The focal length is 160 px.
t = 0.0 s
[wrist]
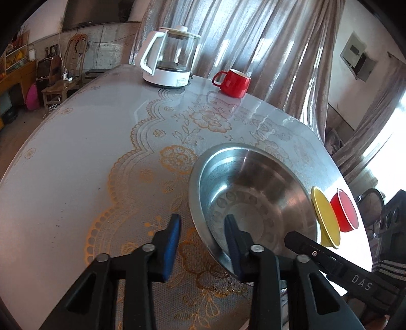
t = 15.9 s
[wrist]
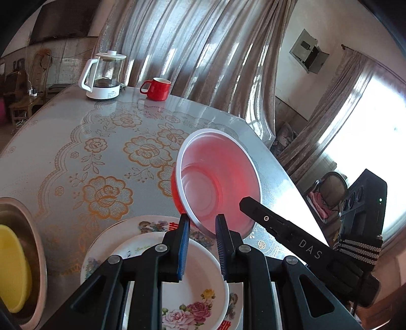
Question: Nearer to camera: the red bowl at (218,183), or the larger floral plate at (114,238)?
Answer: The larger floral plate

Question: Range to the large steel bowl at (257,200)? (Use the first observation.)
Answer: 0.203 meters

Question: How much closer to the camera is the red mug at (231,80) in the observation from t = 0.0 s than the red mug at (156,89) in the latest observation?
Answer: 0.101 meters

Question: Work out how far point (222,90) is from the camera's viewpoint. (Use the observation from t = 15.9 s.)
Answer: 1.554 meters

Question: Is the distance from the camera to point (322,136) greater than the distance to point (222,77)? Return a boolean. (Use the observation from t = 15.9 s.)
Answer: True

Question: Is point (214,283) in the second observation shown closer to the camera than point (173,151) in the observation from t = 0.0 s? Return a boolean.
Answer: True

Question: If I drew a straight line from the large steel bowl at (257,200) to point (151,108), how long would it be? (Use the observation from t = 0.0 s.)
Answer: 0.253 meters

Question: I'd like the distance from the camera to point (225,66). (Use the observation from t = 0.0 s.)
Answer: 1.283 meters

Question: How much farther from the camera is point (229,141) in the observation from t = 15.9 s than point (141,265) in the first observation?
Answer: 0.117 meters

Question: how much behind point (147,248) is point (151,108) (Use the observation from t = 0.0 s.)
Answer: 0.203 meters

